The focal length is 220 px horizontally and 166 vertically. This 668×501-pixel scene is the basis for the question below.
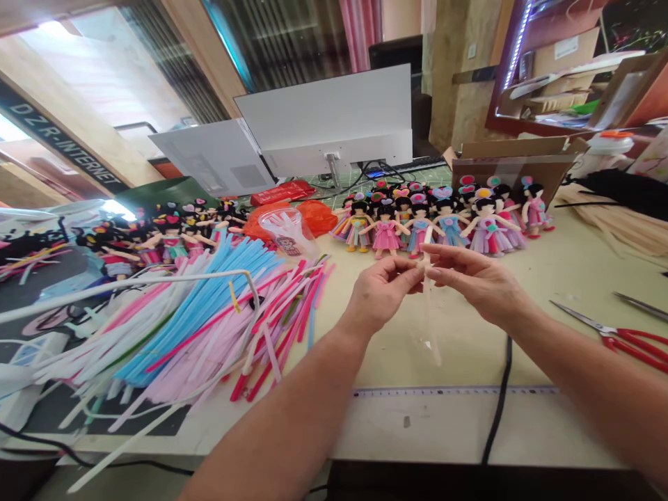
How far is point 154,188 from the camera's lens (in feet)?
2.774

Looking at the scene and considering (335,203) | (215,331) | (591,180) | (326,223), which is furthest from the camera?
(591,180)

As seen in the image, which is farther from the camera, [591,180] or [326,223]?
[591,180]

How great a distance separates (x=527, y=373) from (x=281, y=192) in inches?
35.24

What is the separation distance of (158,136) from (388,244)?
38.17 inches

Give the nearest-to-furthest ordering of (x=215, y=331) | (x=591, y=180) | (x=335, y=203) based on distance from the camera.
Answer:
(x=215, y=331), (x=335, y=203), (x=591, y=180)

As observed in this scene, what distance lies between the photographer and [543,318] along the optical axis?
0.589ft

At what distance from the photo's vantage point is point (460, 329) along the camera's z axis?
29.4 centimetres

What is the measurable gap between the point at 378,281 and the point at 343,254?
0.909ft

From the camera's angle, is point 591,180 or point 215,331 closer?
point 215,331

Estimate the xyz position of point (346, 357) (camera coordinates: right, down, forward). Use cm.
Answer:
(1.3, 14.4, 22.0)

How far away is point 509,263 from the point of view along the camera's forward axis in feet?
1.224

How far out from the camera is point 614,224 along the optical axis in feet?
1.178

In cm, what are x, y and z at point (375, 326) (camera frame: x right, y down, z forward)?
(4.4, 10.7, 22.6)

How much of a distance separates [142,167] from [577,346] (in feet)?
15.550

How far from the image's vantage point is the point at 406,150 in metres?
0.738

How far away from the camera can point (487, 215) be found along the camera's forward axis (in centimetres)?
37.1

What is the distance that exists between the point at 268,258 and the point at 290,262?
6.0 cm

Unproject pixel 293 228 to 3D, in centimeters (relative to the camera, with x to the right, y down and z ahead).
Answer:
(-8.6, -6.3, 49.2)

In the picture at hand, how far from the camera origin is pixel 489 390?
231mm

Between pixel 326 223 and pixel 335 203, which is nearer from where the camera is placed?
pixel 326 223

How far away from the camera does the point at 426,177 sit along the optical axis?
782 mm

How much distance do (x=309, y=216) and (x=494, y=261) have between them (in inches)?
17.98
